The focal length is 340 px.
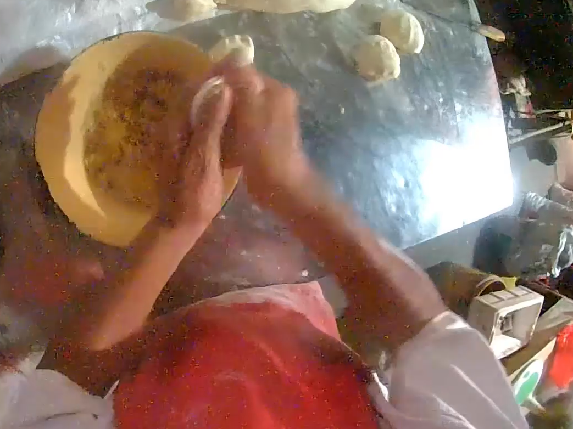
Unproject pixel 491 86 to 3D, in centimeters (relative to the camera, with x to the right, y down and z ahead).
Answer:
(45.8, -27.3, 60.2)

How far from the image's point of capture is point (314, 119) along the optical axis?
21.07 inches

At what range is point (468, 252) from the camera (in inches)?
57.24

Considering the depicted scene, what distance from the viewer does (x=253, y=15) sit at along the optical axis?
474 millimetres

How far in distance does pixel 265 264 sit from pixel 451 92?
1.576 ft

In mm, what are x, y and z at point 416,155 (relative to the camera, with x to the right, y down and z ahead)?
(242, -107, 584)

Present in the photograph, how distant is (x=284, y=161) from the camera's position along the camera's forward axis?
0.269 metres

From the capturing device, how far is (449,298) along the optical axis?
1.173 metres

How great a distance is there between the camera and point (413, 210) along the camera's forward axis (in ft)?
1.946

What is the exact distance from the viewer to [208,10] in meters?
0.428

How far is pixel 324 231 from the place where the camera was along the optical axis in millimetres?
285

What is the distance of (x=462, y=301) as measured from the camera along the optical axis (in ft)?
3.790

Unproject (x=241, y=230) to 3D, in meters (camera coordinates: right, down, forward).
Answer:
(-0.068, 0.024, 0.512)

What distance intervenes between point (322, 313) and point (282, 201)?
0.300 m
